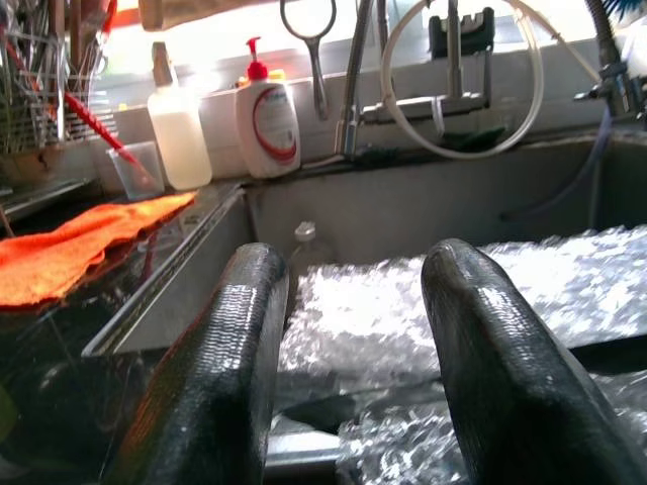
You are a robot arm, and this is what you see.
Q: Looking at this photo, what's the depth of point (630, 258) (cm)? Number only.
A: 16.1
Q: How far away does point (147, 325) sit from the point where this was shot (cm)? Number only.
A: 25.0
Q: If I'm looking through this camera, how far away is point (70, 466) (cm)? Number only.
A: 13.6
